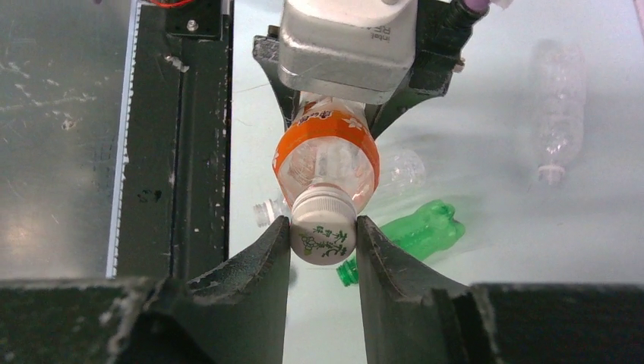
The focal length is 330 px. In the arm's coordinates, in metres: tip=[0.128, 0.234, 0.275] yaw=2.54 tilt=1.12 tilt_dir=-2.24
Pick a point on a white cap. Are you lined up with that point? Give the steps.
White cap: pixel (323, 223)
Going straight down, the gripper lands at: (323, 221)
Gap right in the picture ≈ -0.002 m
Gap up in the picture ≈ -0.003 m
Picture right, in the arm's axes = (cos(yaw), sin(yaw)) = (cos(2.54), sin(2.54)) = (-0.824, 0.566)
Picture up, in the arm's axes = (-sin(yaw), cos(yaw)) = (-0.566, -0.824)
Move = gap right × picture right + gap up × picture up = -0.002 × (-0.824, 0.566) + (-0.003) × (-0.566, -0.824) = (0.003, 0.001) m
New position = tip + move = (0.128, 0.234) + (0.003, 0.001) = (0.131, 0.235) m
Distance to move = √(0.003² + 0.001²) = 0.003 m
Lined up (within 0.02 m)? 0.003 < 0.02, so yes
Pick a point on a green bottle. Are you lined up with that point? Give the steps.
Green bottle: pixel (425, 233)
Going straight down, the gripper lands at: (323, 221)
Gap right in the picture ≈ 0.150 m
Gap up in the picture ≈ 0.012 m (measured parallel to the ground, though from here the point appears below the landing spot)
Picture right, in the arm's axes = (cos(yaw), sin(yaw)) = (cos(2.54), sin(2.54)) = (-0.824, 0.566)
Picture up, in the arm's axes = (-sin(yaw), cos(yaw)) = (-0.566, -0.824)
Move = gap right × picture right + gap up × picture up = 0.150 × (-0.824, 0.566) + 0.012 × (-0.566, -0.824) = (-0.130, 0.075) m
New position = tip + move = (0.128, 0.234) + (-0.130, 0.075) = (-0.002, 0.309) m
Distance to move = √((-0.130)² + 0.075²) = 0.150 m
Lined up (within 0.02 m)? 0.150 ≥ 0.02, so no
